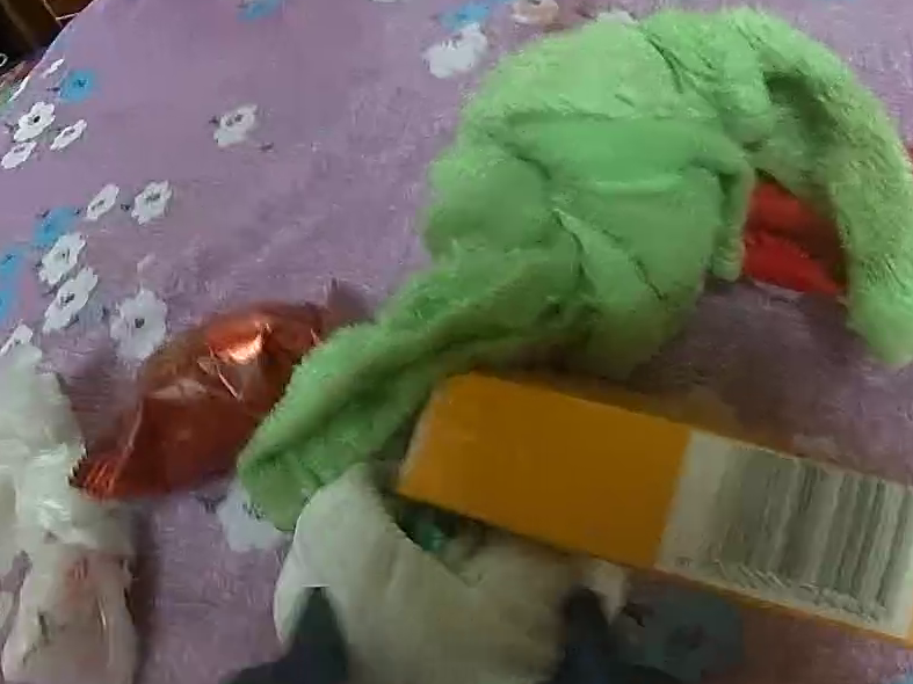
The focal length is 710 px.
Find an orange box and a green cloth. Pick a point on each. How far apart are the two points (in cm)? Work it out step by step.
Orange box: at (585, 473), depth ≈ 11.3 cm
Green cloth: at (591, 186), depth ≈ 12.6 cm
Offset across the image ≈ 5.3 cm
Depth offset = 12.6 − 11.3 = 1.3 cm
Distance = √(offset across the image² + depth offset²) = √(5.3² + 1.3²) = 5.5 cm
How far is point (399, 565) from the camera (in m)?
0.112
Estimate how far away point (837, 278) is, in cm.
13.4
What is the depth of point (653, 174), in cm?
12.2
